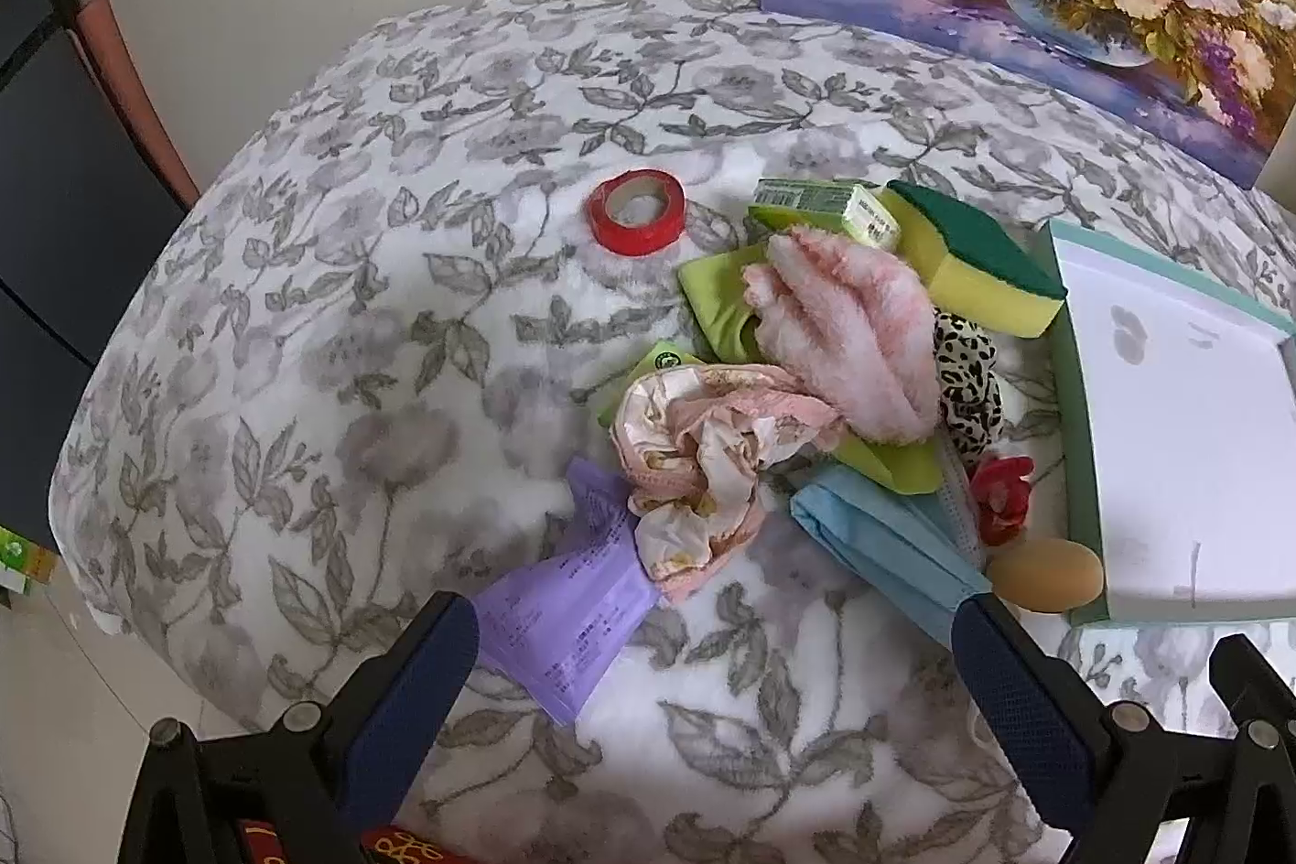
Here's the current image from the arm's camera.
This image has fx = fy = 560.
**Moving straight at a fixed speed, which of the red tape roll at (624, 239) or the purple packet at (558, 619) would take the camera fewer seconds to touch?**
The purple packet

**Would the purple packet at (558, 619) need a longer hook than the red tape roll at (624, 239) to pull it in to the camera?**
No

